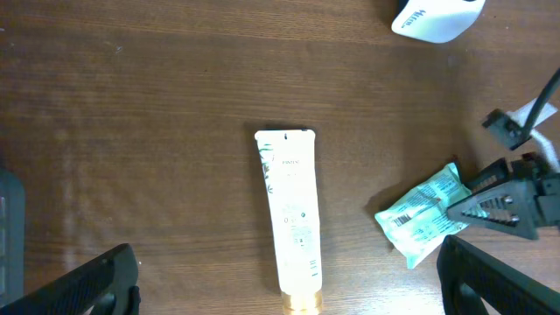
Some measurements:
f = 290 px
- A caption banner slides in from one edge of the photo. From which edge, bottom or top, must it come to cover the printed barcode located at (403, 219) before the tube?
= bottom
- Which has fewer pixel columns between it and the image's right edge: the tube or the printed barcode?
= the printed barcode
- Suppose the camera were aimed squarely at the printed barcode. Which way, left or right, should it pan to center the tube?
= left
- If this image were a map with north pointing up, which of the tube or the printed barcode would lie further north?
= the tube
